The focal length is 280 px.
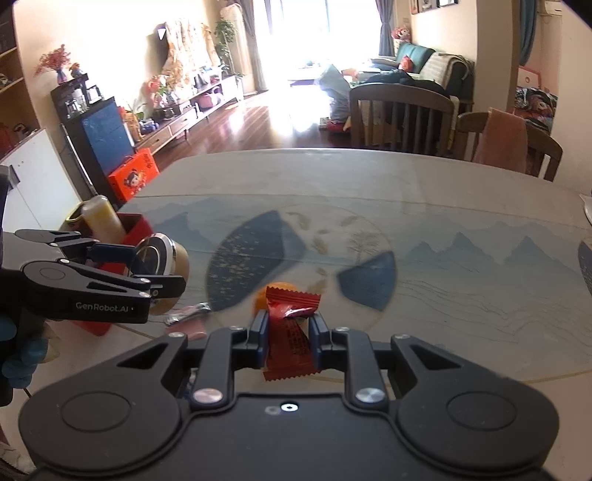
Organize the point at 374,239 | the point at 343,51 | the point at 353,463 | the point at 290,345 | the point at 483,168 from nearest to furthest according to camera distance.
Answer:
the point at 353,463 → the point at 290,345 → the point at 374,239 → the point at 483,168 → the point at 343,51

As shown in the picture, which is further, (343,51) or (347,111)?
(343,51)

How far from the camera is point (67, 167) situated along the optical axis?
1561mm

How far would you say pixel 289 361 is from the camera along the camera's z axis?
0.420 ft

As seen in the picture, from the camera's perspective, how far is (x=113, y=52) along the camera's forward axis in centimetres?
176.3

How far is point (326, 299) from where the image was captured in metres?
0.307

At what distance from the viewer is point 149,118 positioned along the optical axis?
8.082 ft

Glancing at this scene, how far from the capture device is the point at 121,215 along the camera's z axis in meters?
0.381

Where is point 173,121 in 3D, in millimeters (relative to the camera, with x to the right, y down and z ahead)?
(-1272, -1447, 2578)

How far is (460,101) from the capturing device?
1439 millimetres

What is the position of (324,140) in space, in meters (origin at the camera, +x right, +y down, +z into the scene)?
(0.323, -1.062, 2.419)

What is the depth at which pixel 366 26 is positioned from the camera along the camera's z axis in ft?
10.311

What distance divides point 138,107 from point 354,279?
3.107m

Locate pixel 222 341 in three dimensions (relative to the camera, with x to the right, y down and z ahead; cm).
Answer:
(-2.2, 2.9, 8.6)

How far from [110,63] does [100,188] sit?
4.399 feet

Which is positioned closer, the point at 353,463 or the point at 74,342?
the point at 353,463

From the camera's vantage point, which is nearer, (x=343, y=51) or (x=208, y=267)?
(x=208, y=267)

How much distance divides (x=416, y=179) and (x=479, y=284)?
0.243m

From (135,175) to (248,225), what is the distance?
2.142 m

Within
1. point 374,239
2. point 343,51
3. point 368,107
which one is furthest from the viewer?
point 343,51

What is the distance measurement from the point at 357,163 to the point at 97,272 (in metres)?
0.483

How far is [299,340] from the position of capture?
130mm

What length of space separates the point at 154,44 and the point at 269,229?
3444mm
